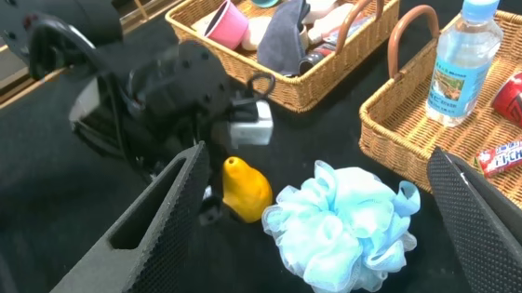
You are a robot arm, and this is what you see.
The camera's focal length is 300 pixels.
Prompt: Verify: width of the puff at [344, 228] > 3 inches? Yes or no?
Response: yes

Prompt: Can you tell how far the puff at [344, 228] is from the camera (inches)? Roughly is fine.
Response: 11 inches

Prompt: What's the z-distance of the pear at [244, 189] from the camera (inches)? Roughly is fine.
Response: 14 inches

